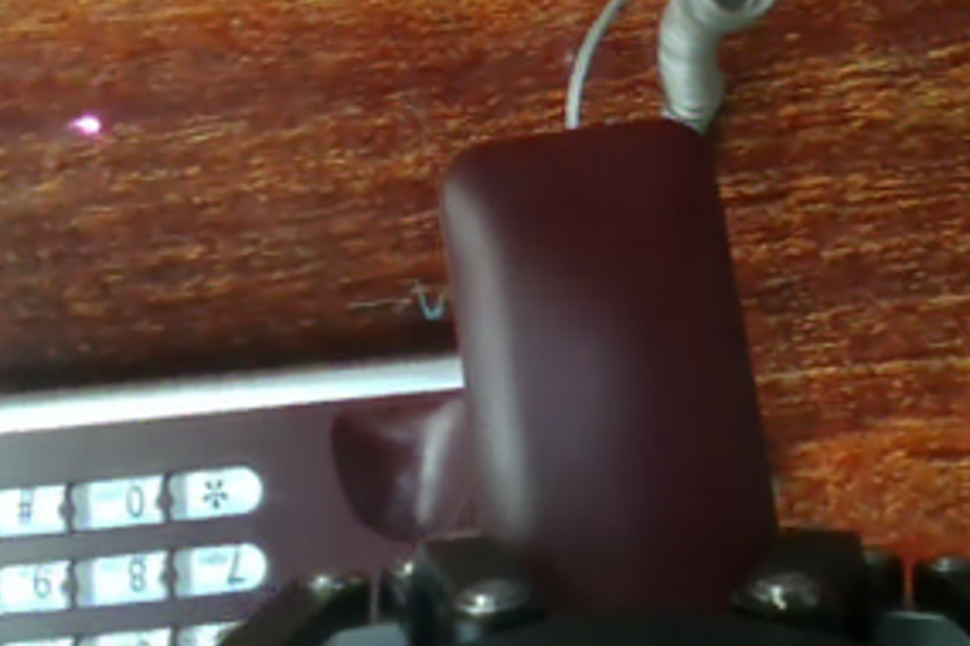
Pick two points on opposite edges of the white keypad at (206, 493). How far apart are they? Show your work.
Physical size ≈ 2.2 cm
Edge pixels: (170, 497), (261, 488)
Size in pixels = √((261 - 170)² + (497 - 488)²) = 91 px
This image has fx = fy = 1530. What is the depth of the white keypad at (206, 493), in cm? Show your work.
Distance from the camera = focal length · physical size / size in pixels = 1530 · 2.2 / 91 = 37.0 cm
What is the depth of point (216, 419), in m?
0.376
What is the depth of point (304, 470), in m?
0.375
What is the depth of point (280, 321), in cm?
40.5
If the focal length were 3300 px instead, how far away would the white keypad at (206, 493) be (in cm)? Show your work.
Distance from the camera = focal length · physical size / size in pixels = 3300 · 2.2 / 91 = 79.8 cm
